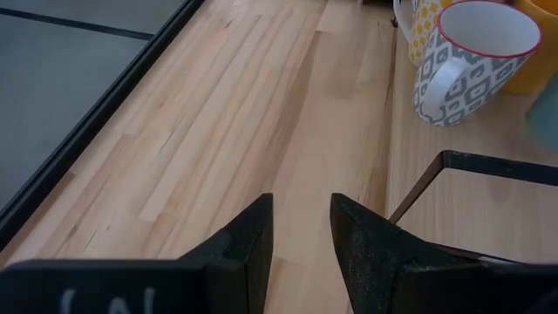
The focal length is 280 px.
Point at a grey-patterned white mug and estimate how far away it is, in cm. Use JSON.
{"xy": [472, 52], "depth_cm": 23.4}
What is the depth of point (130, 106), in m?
0.432
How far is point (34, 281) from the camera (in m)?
0.034
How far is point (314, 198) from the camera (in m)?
0.335
